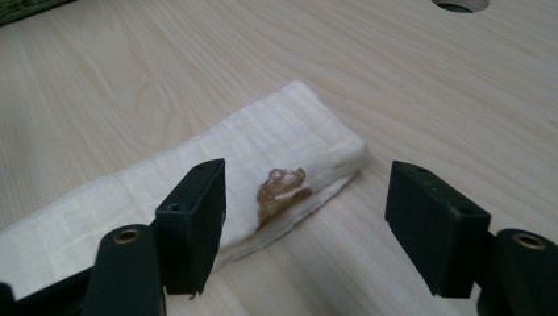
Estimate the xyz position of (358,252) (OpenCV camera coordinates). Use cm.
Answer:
(3.9, 4.6, 13.8)

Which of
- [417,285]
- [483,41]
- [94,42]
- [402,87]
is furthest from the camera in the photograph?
[94,42]

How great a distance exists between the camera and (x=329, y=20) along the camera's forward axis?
0.799 feet

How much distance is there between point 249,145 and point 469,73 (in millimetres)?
164

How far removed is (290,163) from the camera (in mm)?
156

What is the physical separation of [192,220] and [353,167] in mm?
115

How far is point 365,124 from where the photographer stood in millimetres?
181

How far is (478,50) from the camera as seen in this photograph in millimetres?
212

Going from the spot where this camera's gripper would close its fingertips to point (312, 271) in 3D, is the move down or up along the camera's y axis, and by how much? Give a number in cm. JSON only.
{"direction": "down", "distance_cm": 4.7}

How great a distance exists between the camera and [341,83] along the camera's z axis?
0.662 feet

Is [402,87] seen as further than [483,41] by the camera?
No

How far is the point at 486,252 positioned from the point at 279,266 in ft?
0.297

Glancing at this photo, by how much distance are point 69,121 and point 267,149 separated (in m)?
0.146

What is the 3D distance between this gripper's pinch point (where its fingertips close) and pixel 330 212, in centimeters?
4.8

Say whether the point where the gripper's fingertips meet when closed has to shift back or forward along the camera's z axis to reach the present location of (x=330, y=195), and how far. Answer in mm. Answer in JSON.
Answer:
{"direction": "forward", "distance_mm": 43}

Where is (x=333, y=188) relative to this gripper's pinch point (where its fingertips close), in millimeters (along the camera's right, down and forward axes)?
(21, 11, 45)

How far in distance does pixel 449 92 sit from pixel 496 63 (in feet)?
0.163

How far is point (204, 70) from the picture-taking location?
8.59 inches

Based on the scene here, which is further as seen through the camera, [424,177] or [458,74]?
[458,74]

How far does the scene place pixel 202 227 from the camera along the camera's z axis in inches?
2.88

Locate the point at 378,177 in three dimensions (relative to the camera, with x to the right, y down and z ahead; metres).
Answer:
(0.056, 0.011, 0.160)

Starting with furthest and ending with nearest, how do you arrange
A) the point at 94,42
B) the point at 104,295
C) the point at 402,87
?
the point at 94,42 → the point at 402,87 → the point at 104,295

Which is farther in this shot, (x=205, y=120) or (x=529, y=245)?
(x=205, y=120)

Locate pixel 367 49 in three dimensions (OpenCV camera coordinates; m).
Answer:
(0.069, -0.084, 0.220)

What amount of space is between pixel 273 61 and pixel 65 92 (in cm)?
16.0

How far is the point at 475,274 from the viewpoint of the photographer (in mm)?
69

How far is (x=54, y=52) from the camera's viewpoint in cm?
24.5
